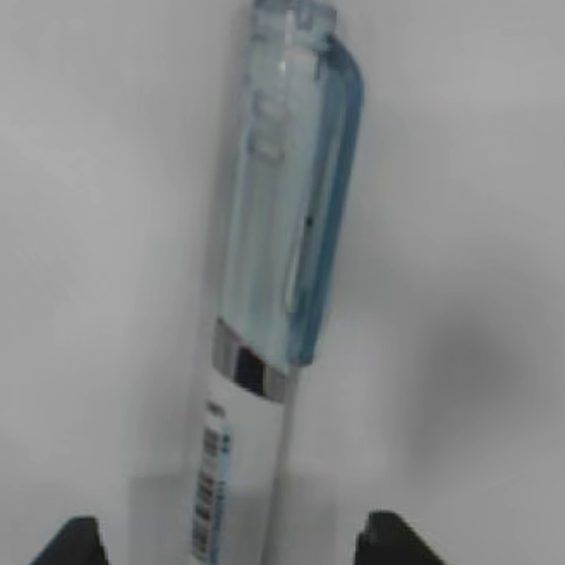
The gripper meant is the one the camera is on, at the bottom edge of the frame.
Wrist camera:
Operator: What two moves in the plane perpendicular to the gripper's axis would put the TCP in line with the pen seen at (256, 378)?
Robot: 5 millimeters to the right and 22 millimeters up
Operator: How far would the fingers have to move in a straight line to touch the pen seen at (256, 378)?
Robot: 24 millimeters
